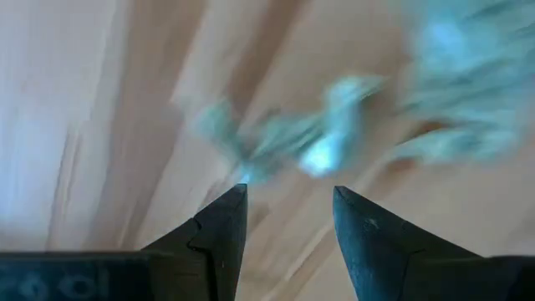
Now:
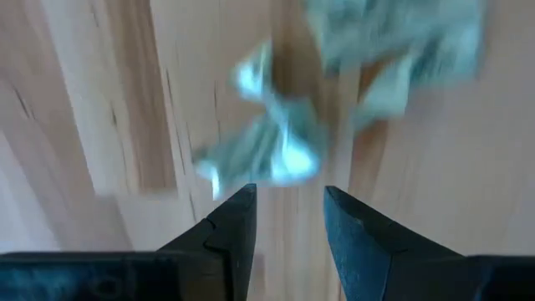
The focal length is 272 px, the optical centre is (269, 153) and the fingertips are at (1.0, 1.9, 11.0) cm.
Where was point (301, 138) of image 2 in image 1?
[341, 147]
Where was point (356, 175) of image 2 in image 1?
[370, 189]
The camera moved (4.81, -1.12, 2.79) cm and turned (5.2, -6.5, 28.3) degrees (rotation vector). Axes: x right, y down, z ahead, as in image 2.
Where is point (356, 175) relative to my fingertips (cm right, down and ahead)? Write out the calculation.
Match in image 1: (370, 189)
Lens distortion: small
Without the rotation = (370, 189) rotated by (-5.2, 6.5, -28.3) degrees = (418, 152)
Parallax in x = 418 - 356 = 62 px
Pixels from centre = 418 - 269 = 149 px
Depth = (focal length · move right - pixels from centre · move ahead) / parallax = (272 · 4.81 - 149 · 2.79) / 62 = (1308.32 - 415.71) / 62 = 892.61 / 62 = 14.4 cm
Right of the camera = (x - centre x) · depth / focal length = (356 - 269) · 14.4 / 272 = 4.6 cm
Down from the camera = (y - centre y) · depth / focal length = (175 - 153) · 14.4 / 272 = 1.2 cm
From the fingertips = (right, down, depth) - fingertips = (4.6, 1.2, 14.4) - (1.0, 1.9, 11.0) = (3.6, -0.7, 3.4) cm
If I closed now, would that point be between the fingertips? no
